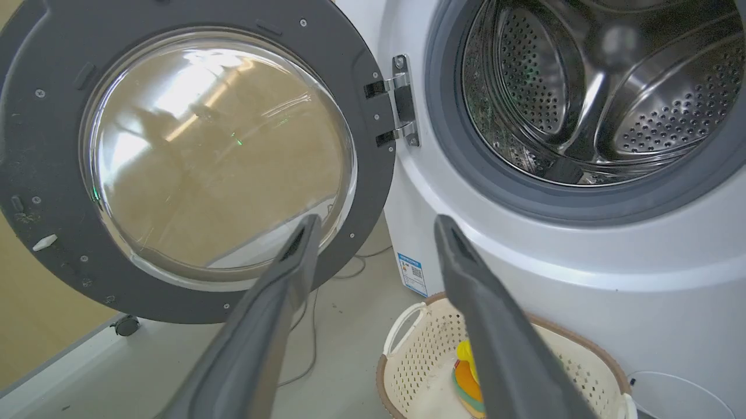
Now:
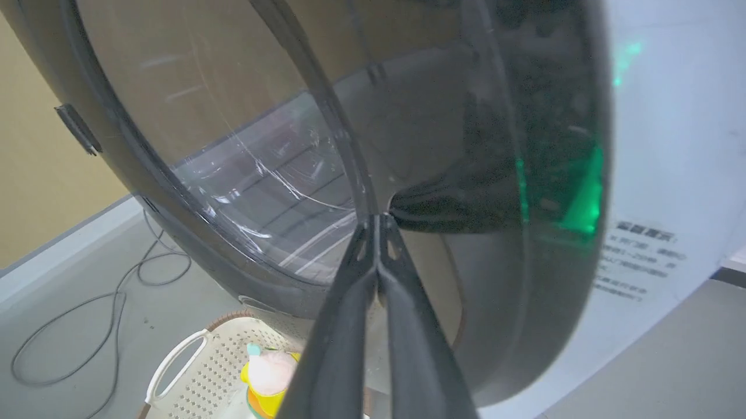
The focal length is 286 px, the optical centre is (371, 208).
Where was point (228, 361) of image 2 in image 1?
[432, 343]
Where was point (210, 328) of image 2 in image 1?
[427, 302]
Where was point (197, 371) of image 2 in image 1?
[417, 337]
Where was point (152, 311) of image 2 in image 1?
[339, 296]
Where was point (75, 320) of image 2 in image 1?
hidden
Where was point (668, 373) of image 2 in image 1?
out of view
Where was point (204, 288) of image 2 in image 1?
[384, 284]
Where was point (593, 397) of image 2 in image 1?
out of view
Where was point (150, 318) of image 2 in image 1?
[339, 302]
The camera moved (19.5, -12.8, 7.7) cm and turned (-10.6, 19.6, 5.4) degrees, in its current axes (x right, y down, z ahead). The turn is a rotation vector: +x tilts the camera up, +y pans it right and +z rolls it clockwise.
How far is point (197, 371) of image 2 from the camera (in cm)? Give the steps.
In image 1: (417, 337)
Lens distortion: small
Without the rotation = (417, 337) rotated by (10.6, -19.6, -5.4) degrees = (327, 277)
Disparity in x = 327 − 197 = 130 px
Pixels from centre = 327 − 371 = -44 px
Depth = (focal length × move right − pixels from centre × move ahead) / disparity = (286 × 19.5 − (-44) × 7.7) / 130 = (5577 − (-338.8)) / 130 = 5915.8 / 130 = 45.5 cm
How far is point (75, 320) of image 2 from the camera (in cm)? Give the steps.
In image 1: hidden, so can't triangulate
Depth by eye ≈ 67.4 cm
